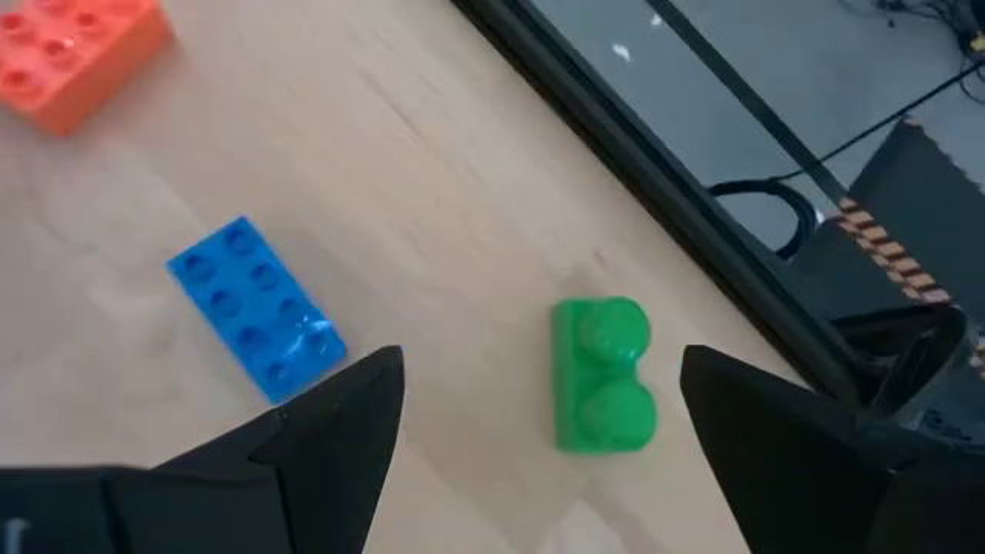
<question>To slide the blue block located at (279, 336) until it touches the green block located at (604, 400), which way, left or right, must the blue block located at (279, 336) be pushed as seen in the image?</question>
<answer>right</answer>
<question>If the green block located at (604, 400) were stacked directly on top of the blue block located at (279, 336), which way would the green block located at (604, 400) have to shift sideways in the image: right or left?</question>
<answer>left</answer>
